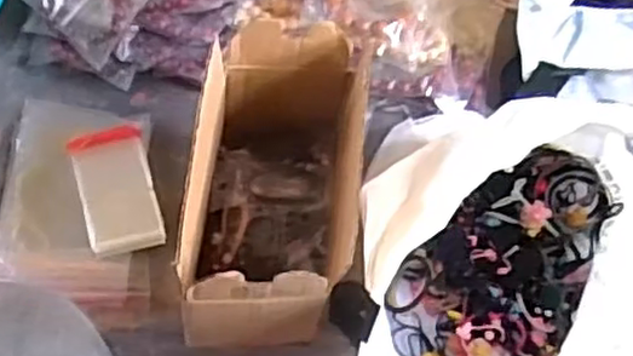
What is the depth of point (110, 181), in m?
0.71
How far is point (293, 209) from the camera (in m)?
0.57
